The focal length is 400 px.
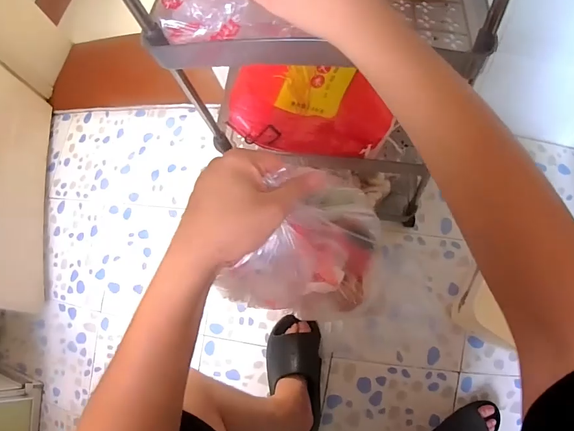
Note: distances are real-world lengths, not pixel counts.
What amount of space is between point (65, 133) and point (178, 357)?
111.5 centimetres

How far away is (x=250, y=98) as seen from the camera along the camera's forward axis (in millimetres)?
643

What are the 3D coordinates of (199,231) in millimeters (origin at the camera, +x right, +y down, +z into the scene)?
(-65, 11, 297)

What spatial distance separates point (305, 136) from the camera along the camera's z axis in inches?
25.02

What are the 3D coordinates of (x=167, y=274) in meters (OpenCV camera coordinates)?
(-0.090, 0.044, 0.291)

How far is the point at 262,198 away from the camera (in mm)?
315

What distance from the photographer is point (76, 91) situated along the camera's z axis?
1174mm

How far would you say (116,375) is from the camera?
279 mm

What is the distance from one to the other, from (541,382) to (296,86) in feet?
1.922

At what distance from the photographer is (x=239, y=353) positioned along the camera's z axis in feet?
2.869

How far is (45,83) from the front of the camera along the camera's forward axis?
1.130 metres

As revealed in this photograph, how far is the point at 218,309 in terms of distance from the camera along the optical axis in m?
0.901

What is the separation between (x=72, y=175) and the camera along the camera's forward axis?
109.0 cm

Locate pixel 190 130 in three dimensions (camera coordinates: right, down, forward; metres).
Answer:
(-0.264, -0.237, 1.070)
